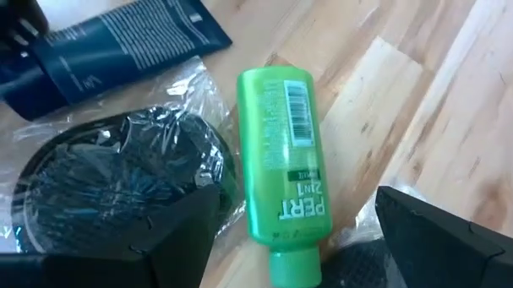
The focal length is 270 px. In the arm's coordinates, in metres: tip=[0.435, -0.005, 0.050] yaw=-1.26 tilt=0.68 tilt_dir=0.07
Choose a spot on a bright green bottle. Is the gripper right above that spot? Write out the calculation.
Bright green bottle: at (283, 172)
Where the gripper would land: (295, 203)
Gap right in the image: about -0.005 m
Gap up in the image: about 0.012 m
Image right, in the arm's axes = (cos(yaw), sin(yaw)) = (cos(-1.26), sin(-1.26)) = (0.306, -0.952)
Image up, in the arm's axes = (-sin(yaw), cos(yaw)) = (0.952, 0.306)
Move = gap right * image right + gap up * image up = -0.005 * (0.306, -0.952) + 0.012 * (0.952, 0.306) = (0.010, 0.008) m
Target = tip + move = (0.435, -0.005) + (0.010, 0.008) = (0.445, 0.003) m
Distance to move = sqrt(0.010^2 + 0.008^2) = 0.013 m
Lined up (within 0.02 m)? 0.013 < 0.02, so yes
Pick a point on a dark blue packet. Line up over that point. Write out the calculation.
Dark blue packet: at (111, 46)
Where the gripper would land: (295, 203)
Gap right in the image: about -0.082 m
Gap up in the image: about 0.067 m
Image right, in the arm's axes = (cos(yaw), sin(yaw)) = (cos(-1.26), sin(-1.26)) = (0.306, -0.952)
Image up, in the arm's axes = (-sin(yaw), cos(yaw)) = (0.952, 0.306)
Move = gap right * image right + gap up * image up = -0.082 * (0.306, -0.952) + 0.067 * (0.952, 0.306) = (0.039, 0.099) m
Target = tip + move = (0.435, -0.005) + (0.039, 0.099) = (0.474, 0.094) m
Distance to move = sqrt(0.039^2 + 0.099^2) = 0.106 m
Lined up already (within 0.02 m)? 0.106 >= 0.02, so no
